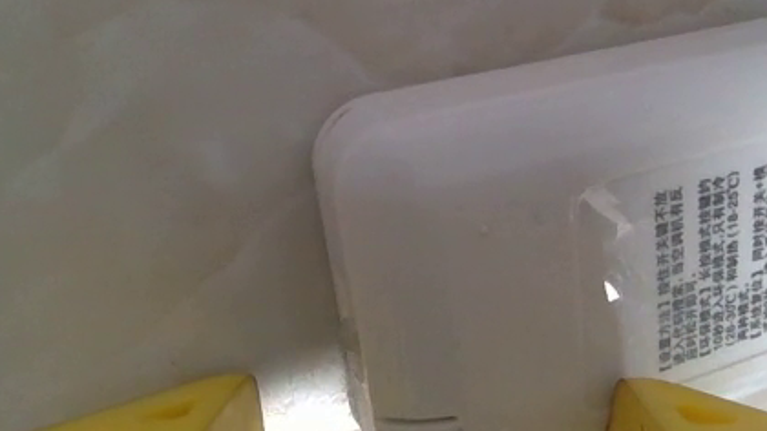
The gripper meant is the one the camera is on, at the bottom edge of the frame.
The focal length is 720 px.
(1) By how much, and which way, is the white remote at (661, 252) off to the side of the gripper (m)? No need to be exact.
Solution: About 0.03 m right, I think.
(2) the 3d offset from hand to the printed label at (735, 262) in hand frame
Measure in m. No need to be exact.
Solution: 0.04 m right, 0.02 m up and 0.01 m forward to reach the printed label at (735, 262).
